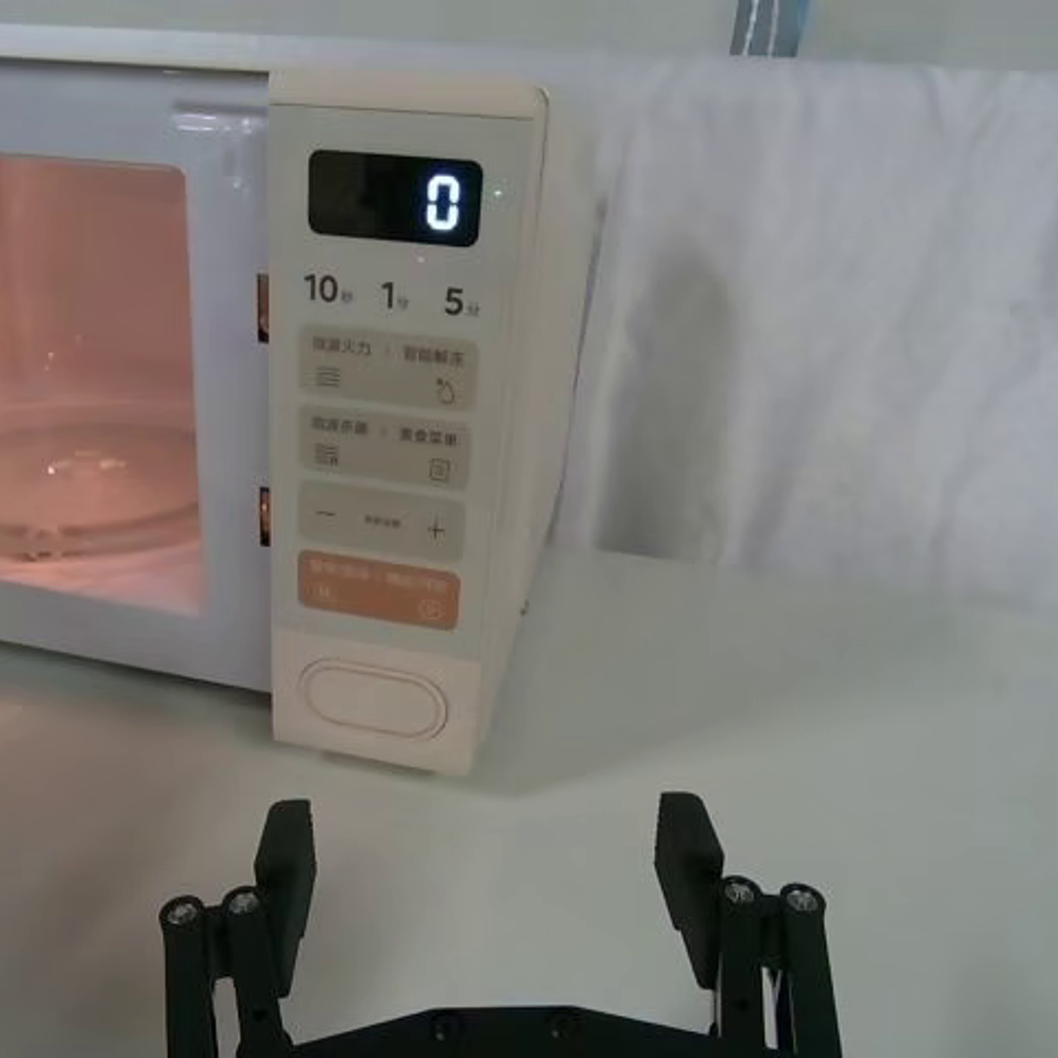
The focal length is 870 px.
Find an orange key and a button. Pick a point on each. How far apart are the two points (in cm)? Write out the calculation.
Orange key: at (380, 591), depth ≈ 30.6 cm
Button: at (375, 702), depth ≈ 32.6 cm
Difference in the image plane ≈ 4.3 cm
Depth difference = 32.6 - 30.6 = 2.0 cm
Distance = √(difference in the image plane² + depth difference²) = √(4.3² + 2.0²) = 4.7 cm
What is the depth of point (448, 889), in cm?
30.0
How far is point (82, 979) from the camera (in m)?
0.257
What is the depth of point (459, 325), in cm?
26.5
